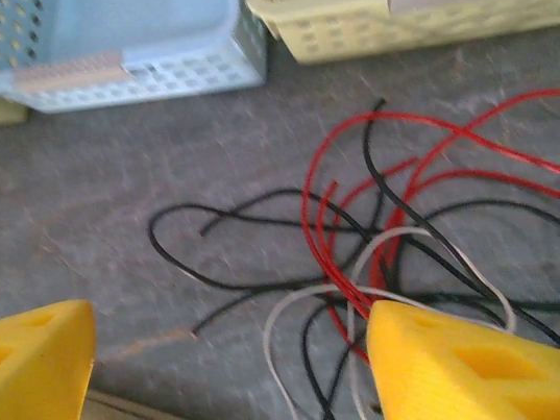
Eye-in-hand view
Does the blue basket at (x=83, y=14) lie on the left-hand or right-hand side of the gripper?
left
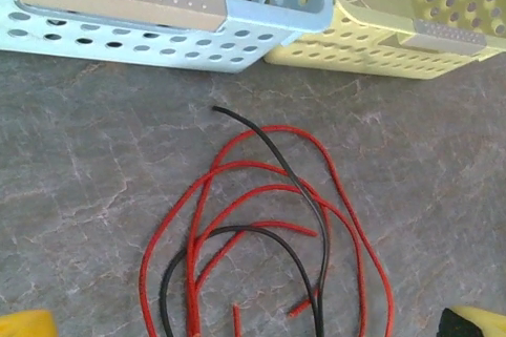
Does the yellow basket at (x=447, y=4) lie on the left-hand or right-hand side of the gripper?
right
